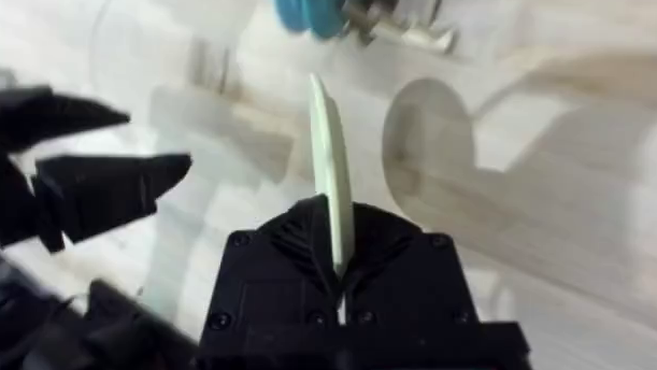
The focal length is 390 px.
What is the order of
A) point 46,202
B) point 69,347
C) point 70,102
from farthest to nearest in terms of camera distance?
point 69,347 > point 70,102 > point 46,202

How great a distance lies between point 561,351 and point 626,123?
177mm

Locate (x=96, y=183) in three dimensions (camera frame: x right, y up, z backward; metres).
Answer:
(-0.137, 0.001, -0.235)

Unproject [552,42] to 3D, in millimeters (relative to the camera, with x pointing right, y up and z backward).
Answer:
(155, 99, -268)

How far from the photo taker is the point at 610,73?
0.844 feet

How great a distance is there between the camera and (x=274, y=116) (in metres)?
0.38

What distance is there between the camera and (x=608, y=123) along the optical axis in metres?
0.26

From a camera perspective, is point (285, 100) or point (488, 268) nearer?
point (488, 268)

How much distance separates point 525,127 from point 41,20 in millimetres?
587

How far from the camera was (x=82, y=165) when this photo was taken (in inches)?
9.67

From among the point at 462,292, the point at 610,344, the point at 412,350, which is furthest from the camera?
the point at 610,344

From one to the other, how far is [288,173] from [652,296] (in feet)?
0.99

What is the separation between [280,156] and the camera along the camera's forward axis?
0.38 metres

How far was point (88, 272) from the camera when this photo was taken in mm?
555

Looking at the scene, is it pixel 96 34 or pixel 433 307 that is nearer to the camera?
pixel 433 307

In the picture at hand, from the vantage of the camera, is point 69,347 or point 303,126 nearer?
point 303,126

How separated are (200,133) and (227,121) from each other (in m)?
0.04

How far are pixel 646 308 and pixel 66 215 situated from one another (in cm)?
38.7

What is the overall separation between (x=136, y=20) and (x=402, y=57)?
0.31 m

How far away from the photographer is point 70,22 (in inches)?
19.20

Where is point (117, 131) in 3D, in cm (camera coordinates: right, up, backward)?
(-25.6, 6.5, -48.3)

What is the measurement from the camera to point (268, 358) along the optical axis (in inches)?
3.99

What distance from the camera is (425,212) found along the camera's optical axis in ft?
1.08
